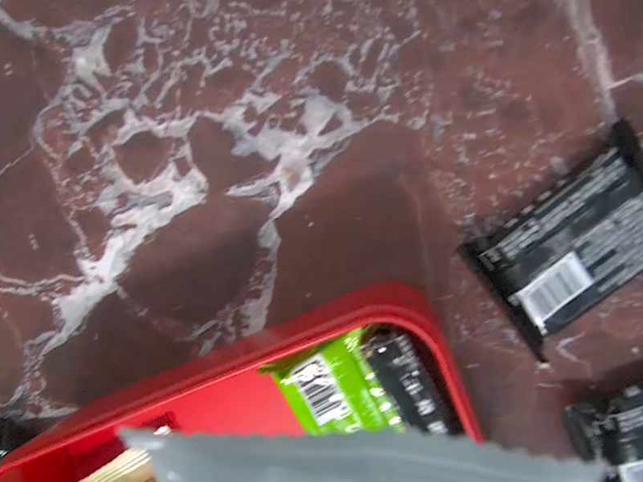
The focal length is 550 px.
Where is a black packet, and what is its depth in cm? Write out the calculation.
Location: (602, 226)
Endpoints: (545, 193), (620, 288)
Size in pixels = √((620 − 545)² + (288 − 193)²) = 121 px
True size ≈ 4.5 cm
Distance = focal length × true size / size in pixels = 550 × 4.5 / 121 = 20.5 cm
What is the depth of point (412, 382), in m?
0.189
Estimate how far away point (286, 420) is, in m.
0.245
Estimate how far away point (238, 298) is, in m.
0.244
